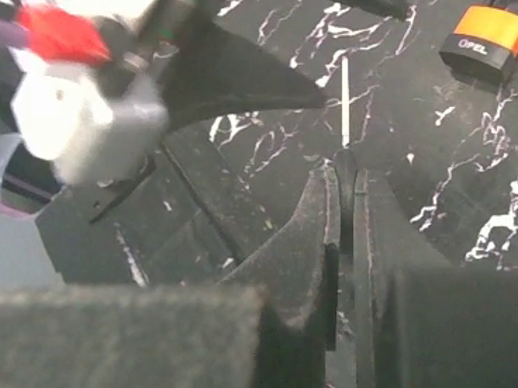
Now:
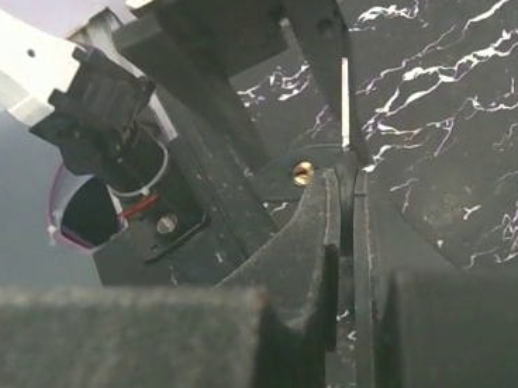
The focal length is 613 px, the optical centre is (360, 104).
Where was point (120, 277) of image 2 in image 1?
[64, 242]
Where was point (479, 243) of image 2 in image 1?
[456, 152]
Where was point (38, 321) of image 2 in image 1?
on the gripper
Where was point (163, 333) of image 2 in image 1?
on the gripper
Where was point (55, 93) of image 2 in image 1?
out of view
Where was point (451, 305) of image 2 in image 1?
on the gripper
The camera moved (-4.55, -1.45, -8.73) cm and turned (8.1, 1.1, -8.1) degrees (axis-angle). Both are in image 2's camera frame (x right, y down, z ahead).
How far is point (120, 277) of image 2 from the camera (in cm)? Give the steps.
Same point in image 1: (64, 242)
Lens distortion: small
Corrected for the turn = (64, 242) rotated by (-8.1, -1.1, 8.1) degrees = (14, 291)
Parallax in x = 14 - 120 = -106 px
Pixels from centre = 14 - 360 = -346 px
Depth = (focal length × move right - pixels from centre × move ahead) / parallax = (613 × (-4.55) - (-346) × (-8.73)) / (-106) = (-2789.15 - 3020.58) / (-106) = -5809.73 / (-106) = 54.8 cm
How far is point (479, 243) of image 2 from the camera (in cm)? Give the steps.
Same point in image 1: (456, 152)
Lens distortion: small
Corrected for the turn = (456, 152) rotated by (-8.1, -1.1, 8.1) degrees = (432, 253)
Parallax in x = 432 - 479 = -47 px
Pixels from centre = 432 - 360 = 72 px
Depth = (focal length × move right - pixels from centre × move ahead) / parallax = (613 × (-4.55) - 72 × (-8.73)) / (-47) = (-2789.15 - (-628.56)) / (-47) = -2160.59 / (-47) = 46.0 cm
